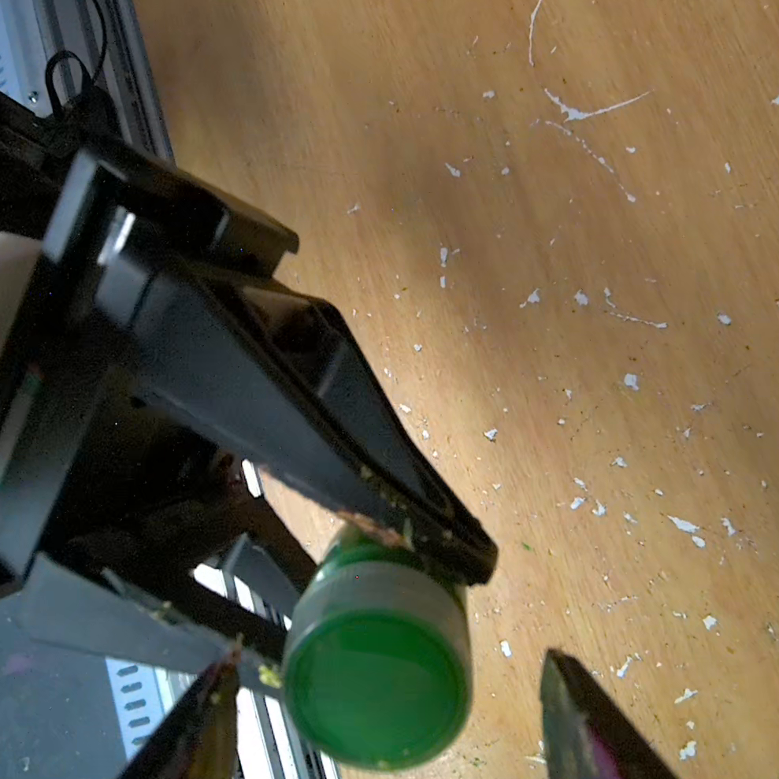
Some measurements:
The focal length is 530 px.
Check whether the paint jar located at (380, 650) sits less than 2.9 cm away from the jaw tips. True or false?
true
